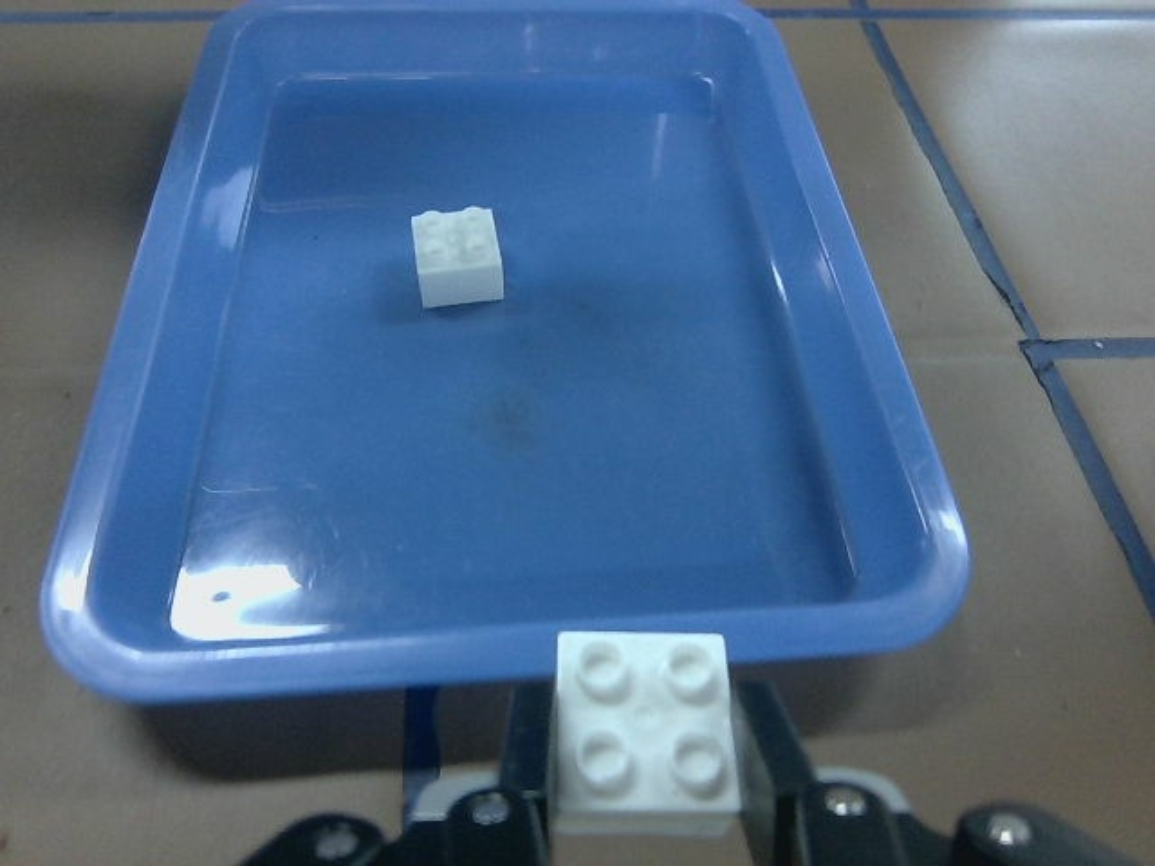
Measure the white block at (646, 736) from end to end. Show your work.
Real size ~ 3.3 cm
Edges: (645, 832), (649, 633)
Size in pixels = sqrt((649 - 645)**2 + (832 - 633)**2) = 199 px
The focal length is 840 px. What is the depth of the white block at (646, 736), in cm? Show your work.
Depth = focal length * real size / size in pixels = 840 * 3.3 / 199 = 13.9 cm
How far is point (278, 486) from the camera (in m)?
0.28
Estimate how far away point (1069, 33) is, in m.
0.47
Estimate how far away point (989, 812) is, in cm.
10.9
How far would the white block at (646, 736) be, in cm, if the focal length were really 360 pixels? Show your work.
Depth = focal length * real size / size in pixels = 360 * 3.3 / 199 = 6.0 cm
